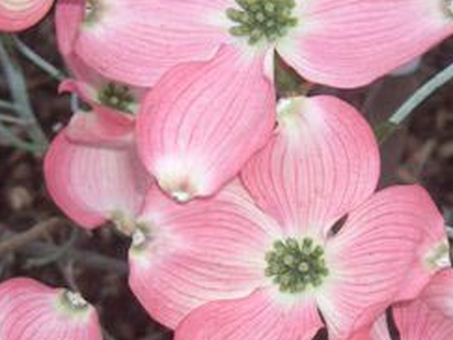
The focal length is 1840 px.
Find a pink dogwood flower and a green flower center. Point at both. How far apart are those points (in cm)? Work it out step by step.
Pink dogwood flower: at (258, 8), depth ≈ 43.1 cm
Green flower center: at (261, 14), depth ≈ 43.0 cm
Difference in the image plane ≈ 0.2 cm
Depth difference = 43.1 − 43.0 = 0.1 cm
Straight-line distance = √(difference in the image plane² + depth difference²) = √(0.2² + 0.1²) = 0.2 cm
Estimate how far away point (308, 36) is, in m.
0.43
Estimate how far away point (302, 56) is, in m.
0.43
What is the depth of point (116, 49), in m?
0.41
